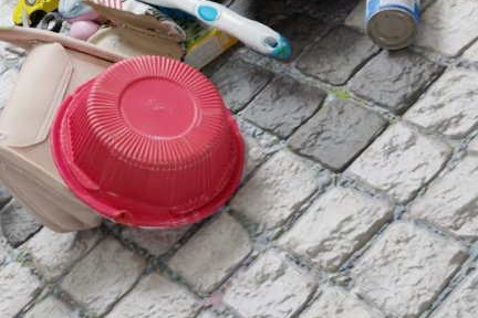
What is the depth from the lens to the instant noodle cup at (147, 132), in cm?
97.2
